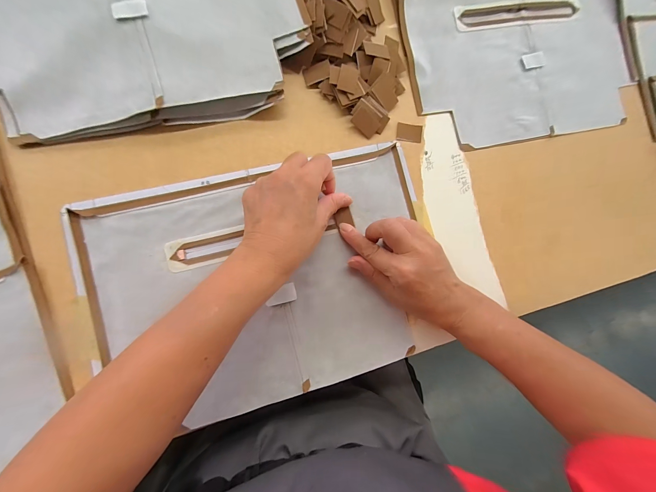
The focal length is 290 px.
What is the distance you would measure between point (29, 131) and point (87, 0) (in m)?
0.142

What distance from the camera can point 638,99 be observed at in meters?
0.400

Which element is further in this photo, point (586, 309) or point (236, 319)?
point (586, 309)

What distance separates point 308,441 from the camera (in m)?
0.292

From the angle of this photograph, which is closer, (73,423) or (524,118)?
(73,423)

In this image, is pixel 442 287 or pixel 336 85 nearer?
pixel 442 287

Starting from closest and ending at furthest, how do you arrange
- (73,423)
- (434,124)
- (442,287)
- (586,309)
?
(73,423) < (442,287) < (434,124) < (586,309)

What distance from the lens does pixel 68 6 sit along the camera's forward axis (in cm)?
28.4

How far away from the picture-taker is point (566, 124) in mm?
380

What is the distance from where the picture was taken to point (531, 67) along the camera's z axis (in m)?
0.375

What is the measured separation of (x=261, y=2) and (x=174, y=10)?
0.090 m

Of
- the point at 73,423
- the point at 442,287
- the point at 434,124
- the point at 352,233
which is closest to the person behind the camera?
the point at 73,423

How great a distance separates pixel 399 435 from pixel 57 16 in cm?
55.8

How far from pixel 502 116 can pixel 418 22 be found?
15.8 centimetres

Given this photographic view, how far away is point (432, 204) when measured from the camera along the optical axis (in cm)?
34.9

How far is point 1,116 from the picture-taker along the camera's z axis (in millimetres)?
278

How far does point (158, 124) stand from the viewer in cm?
29.9

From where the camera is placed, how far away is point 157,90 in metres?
0.286

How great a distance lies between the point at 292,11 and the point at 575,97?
38.2cm

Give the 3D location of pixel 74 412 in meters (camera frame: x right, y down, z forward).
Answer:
(-0.157, 0.104, 0.177)

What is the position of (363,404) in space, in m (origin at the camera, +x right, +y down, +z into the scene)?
(0.042, 0.189, 0.340)

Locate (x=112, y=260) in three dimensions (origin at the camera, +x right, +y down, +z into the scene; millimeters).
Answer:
(-216, 15, 285)

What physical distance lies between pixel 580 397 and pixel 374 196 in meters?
0.281
